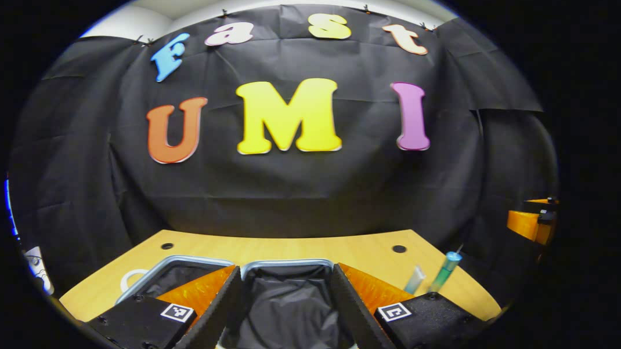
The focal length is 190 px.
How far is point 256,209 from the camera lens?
0.615m

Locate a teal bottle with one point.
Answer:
[446,269]

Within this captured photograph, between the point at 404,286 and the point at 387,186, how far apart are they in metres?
0.397

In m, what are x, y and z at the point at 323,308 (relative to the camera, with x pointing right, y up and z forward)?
(0.038, -0.316, 0.290)

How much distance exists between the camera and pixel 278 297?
32.6 cm

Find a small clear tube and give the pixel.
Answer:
(414, 279)

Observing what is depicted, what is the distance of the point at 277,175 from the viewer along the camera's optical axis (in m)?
0.601

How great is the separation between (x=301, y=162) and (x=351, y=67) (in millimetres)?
468

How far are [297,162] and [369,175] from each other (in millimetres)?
257

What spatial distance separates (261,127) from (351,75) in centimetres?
40.7

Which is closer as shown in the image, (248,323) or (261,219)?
(248,323)

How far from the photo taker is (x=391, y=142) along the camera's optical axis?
2.007 feet

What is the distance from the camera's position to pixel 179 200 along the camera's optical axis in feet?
1.921

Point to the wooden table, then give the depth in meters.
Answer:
(292,246), 0.596 meters

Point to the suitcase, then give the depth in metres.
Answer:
(287, 317), 0.263 metres

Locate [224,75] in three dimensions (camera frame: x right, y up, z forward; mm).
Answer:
(-317, 449, 561)

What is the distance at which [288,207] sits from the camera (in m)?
0.619

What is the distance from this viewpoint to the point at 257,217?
621 mm

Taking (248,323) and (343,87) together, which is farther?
(343,87)

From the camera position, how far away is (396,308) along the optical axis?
0.064 m

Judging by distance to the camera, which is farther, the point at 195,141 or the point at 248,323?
the point at 195,141
